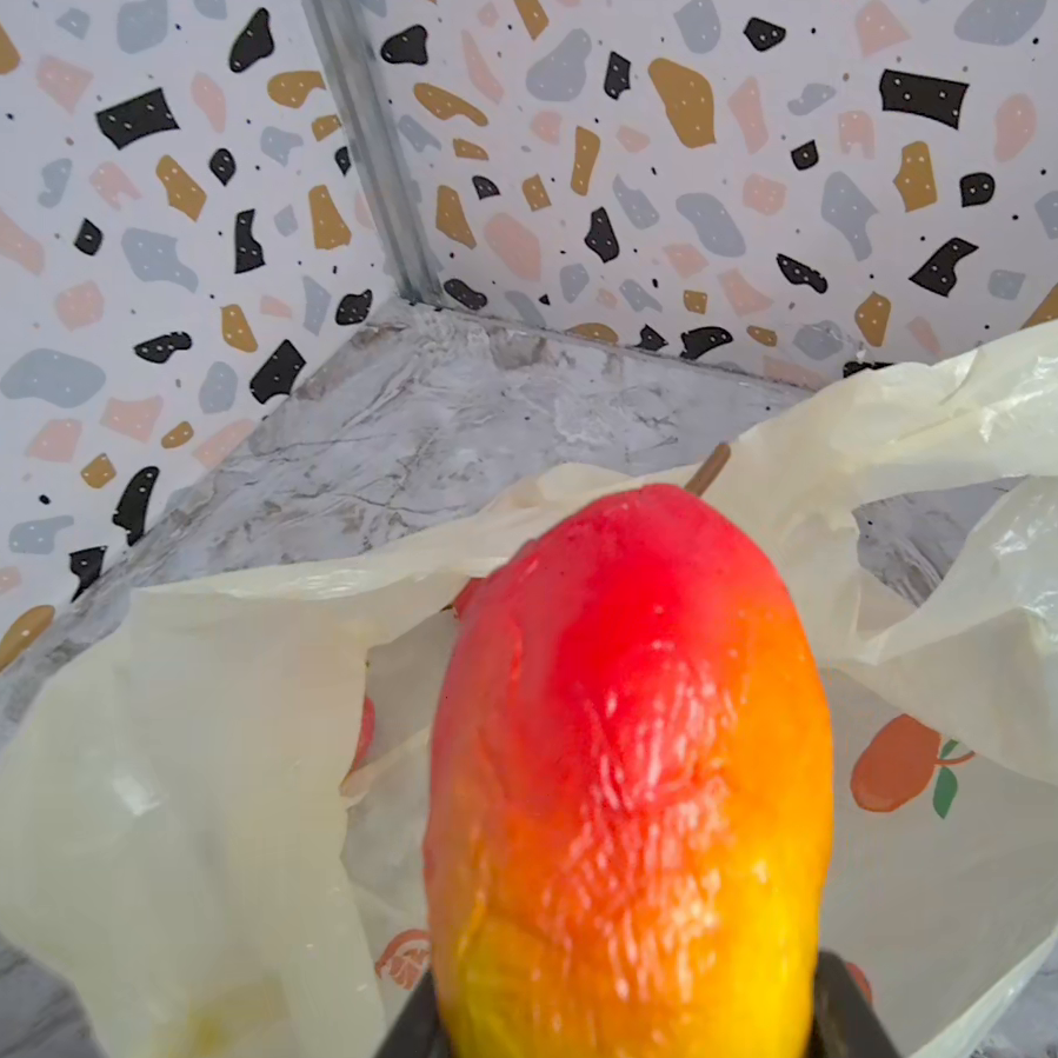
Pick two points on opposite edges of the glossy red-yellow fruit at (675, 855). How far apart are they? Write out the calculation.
Real size ≈ 4.3 cm
Edge pixels: (424, 855), (831, 855)
Size in pixels = 831 − 424 = 407 px
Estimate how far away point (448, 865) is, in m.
0.08
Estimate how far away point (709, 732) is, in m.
0.08
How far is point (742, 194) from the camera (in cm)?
58.1
